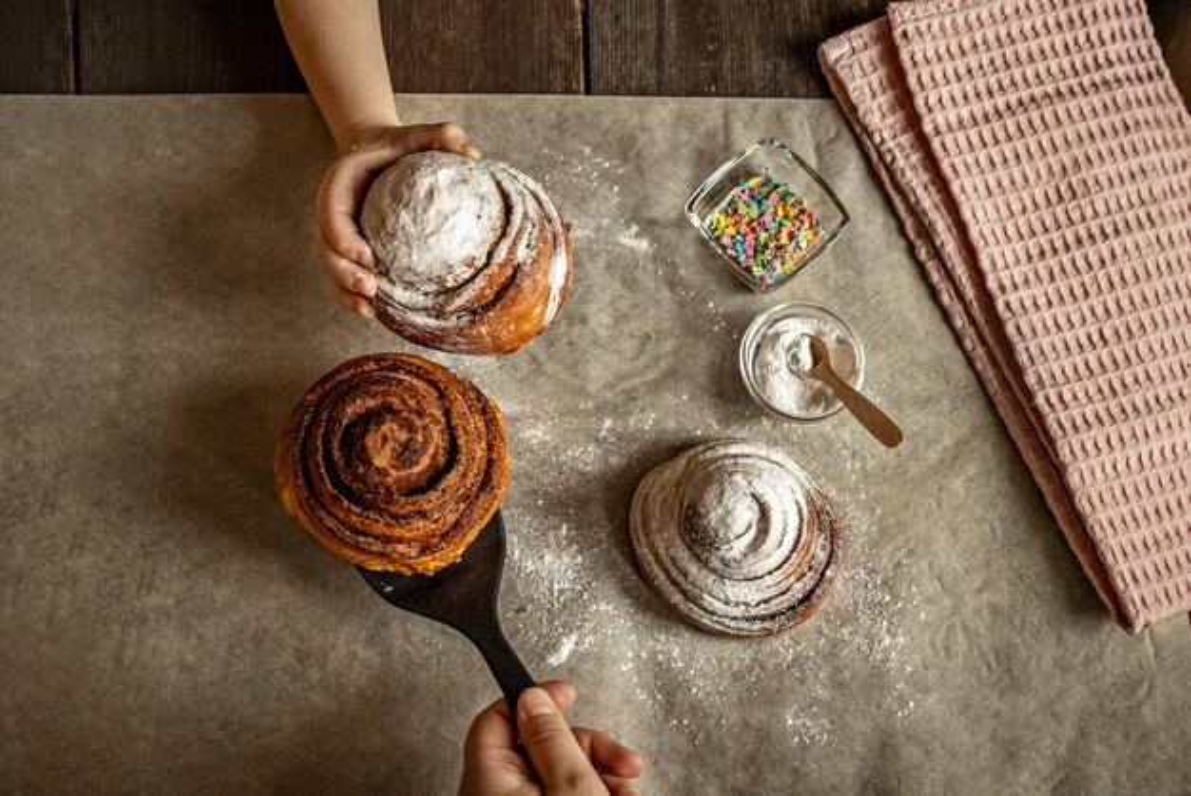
I need the width of the baked pastry at (392, 463).
11.1 cm

Hey, which is nearer the camera, the baked pastry at (392, 463) or the glass jar of sprinkles at (767, 216)?
the baked pastry

20 cm: is the powdered sugar bun at (735, 537) wider than that? Answer yes or no.
no

the glass jar of powdered sugar at (792, 360), width
6.7 cm

Width of the glass jar of sprinkles at (767, 216) please.
8.2 cm

Check whether the width of the glazed bun at (465, 254) is under 6 cm. Answer yes or no.
no

